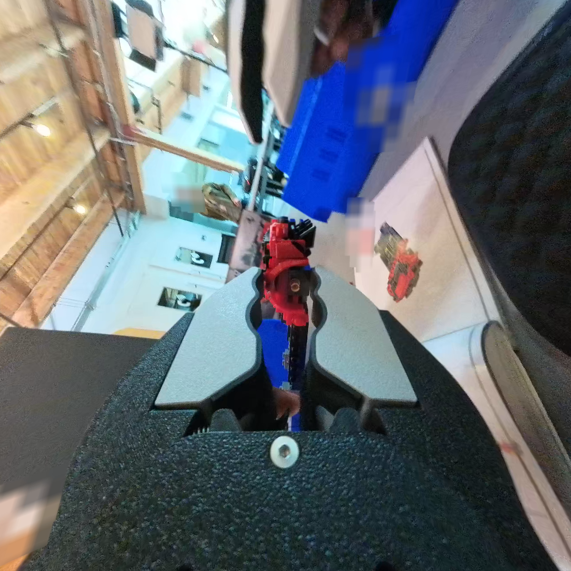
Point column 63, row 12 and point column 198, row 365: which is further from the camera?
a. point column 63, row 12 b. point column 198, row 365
a
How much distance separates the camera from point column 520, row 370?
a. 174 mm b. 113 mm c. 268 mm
b
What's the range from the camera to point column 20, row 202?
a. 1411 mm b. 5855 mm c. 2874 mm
c
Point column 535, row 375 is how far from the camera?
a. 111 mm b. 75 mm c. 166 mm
a
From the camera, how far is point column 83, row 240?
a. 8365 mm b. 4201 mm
b
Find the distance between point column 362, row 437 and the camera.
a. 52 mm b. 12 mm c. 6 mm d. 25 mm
a
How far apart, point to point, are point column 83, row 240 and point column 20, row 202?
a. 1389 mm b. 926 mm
a
